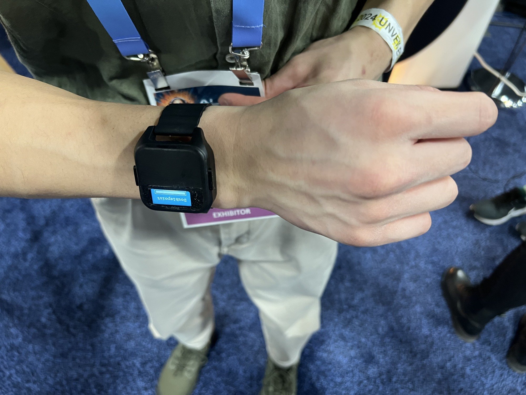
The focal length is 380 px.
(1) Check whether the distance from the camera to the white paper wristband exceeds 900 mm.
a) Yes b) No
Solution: b
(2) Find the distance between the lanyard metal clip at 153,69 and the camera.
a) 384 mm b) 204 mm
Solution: a
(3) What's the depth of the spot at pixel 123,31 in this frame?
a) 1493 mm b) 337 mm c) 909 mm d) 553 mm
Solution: b
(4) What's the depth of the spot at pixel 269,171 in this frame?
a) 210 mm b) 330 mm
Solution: b
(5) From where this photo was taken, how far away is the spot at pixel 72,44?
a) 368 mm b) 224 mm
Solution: a
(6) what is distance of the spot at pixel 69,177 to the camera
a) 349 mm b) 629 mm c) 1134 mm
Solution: a
